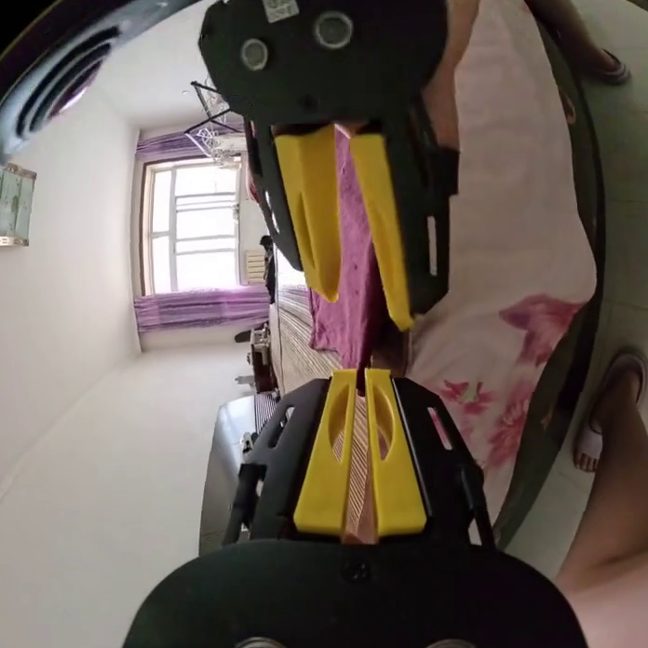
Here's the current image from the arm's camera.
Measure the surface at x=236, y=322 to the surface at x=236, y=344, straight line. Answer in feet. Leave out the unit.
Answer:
1.6
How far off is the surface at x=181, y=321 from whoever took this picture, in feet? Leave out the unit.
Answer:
18.3
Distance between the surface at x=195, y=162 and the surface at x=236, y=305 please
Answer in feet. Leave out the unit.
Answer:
12.0
